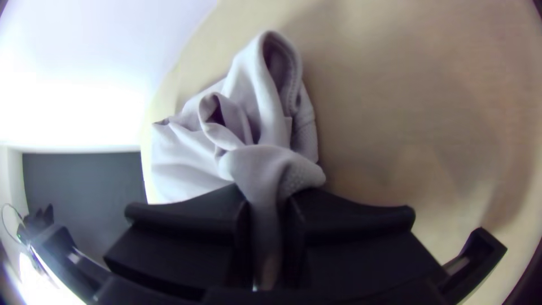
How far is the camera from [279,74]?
0.333 ft

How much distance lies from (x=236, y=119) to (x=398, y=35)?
0.10 meters

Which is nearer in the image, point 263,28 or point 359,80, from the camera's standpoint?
point 359,80

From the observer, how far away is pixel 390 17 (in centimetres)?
6.7

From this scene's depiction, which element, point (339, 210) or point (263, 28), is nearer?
point (339, 210)

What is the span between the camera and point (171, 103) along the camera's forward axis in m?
0.28

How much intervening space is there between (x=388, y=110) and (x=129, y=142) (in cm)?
111.3

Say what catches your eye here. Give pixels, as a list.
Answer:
- t-shirt (257,125)

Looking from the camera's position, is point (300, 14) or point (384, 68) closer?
point (384, 68)

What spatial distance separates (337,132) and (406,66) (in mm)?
46

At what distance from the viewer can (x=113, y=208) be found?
1.12m

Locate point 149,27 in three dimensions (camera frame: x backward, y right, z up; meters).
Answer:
(-0.215, -0.177, 0.148)

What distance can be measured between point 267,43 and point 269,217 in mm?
85

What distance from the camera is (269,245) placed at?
68 millimetres

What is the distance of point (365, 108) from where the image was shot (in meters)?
0.08

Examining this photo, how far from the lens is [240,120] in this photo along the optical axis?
0.11 m

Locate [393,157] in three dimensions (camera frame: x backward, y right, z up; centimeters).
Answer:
(-7.1, 5.3, -1.2)

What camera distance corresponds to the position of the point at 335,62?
0.09m
